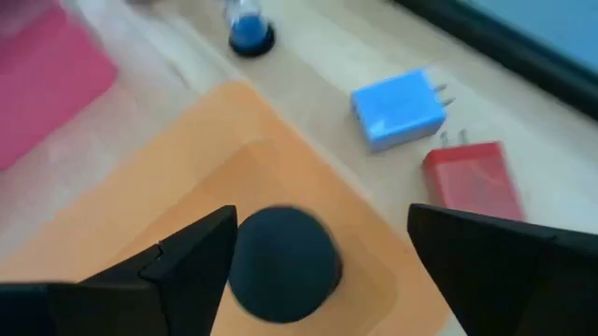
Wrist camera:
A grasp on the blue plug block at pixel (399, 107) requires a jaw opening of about 0.058m.
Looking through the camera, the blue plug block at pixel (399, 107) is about 0.218m away.
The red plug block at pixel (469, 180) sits 0.193m from the camera.
